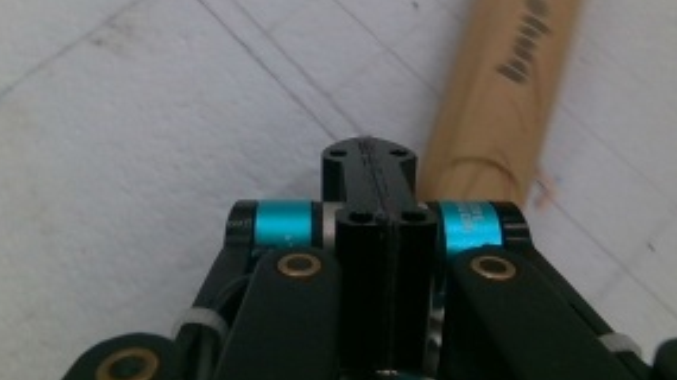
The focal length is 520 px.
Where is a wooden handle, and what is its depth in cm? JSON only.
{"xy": [490, 129], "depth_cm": 10.8}
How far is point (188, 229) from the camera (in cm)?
11.5
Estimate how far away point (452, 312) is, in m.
0.071
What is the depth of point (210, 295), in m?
0.073
